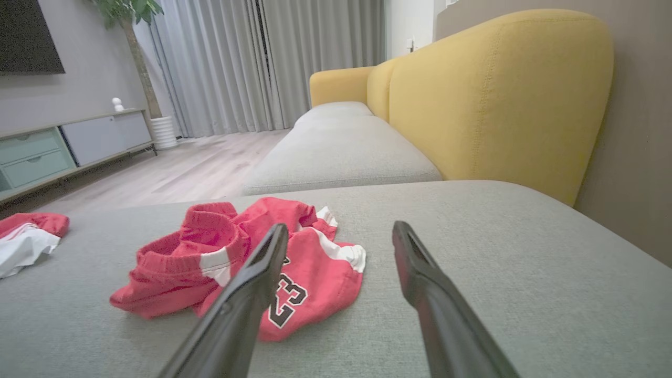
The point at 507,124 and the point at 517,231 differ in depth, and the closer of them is the point at 517,231.
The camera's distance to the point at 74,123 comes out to 6.2 feet.
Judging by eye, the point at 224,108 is 11.9 feet from the camera.
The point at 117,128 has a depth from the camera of 7.6 feet.
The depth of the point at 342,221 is 1.2 feet.
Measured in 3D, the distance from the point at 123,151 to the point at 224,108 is 5.2 feet.
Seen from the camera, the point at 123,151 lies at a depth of 7.7 feet.
